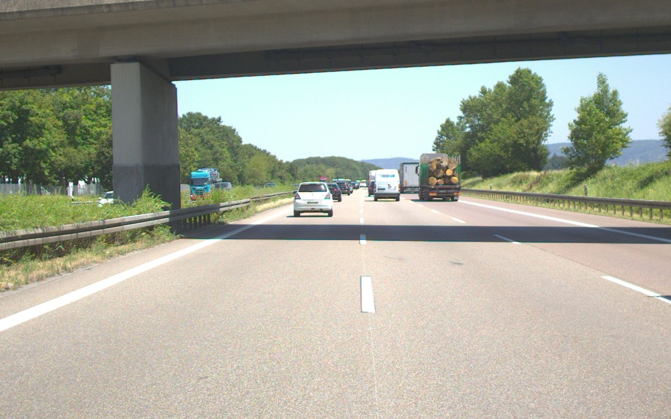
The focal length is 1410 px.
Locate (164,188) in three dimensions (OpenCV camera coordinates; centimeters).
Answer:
(-512, -63, 4208)

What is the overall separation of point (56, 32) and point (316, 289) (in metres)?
24.3

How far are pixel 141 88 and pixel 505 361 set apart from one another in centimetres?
3011

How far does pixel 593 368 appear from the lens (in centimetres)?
1154

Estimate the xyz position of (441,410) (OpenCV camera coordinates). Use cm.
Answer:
(71, 133, 938)

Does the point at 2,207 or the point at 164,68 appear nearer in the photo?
the point at 2,207

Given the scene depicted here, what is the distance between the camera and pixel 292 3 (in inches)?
1487

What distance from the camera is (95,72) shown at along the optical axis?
160 feet

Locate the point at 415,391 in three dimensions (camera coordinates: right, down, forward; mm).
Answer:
(585, 1314, 10240)

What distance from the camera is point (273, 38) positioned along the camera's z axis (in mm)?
39429

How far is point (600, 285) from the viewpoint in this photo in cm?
2053

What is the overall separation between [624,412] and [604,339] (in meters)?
4.45

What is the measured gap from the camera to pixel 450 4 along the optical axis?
37.5m

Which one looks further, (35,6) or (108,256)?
(35,6)

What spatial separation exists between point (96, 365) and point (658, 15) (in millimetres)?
26689

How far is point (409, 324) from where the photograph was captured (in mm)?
15009

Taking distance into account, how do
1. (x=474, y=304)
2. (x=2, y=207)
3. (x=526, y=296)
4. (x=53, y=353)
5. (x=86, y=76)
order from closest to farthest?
(x=53, y=353) < (x=474, y=304) < (x=526, y=296) < (x=2, y=207) < (x=86, y=76)

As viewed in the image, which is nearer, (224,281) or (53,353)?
(53,353)

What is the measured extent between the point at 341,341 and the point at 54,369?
300 cm

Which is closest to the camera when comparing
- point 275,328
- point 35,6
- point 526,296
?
point 275,328

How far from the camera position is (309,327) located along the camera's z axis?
14.8 m

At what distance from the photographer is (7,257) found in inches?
909

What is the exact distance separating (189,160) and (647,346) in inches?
1422
